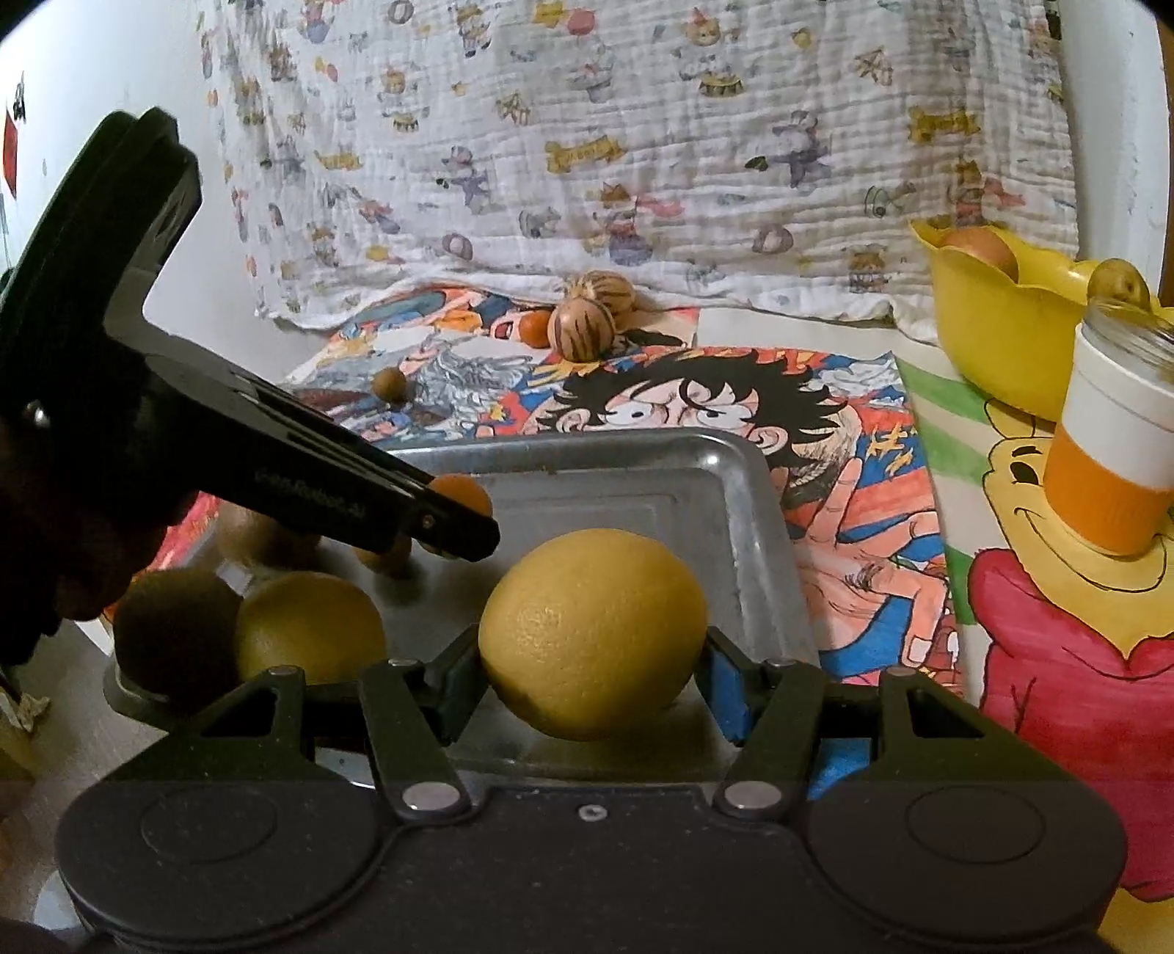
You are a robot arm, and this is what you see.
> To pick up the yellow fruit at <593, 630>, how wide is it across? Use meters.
0.052m.
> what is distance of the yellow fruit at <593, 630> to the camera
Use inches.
4.4in.
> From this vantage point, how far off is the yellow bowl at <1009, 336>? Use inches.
9.6in.
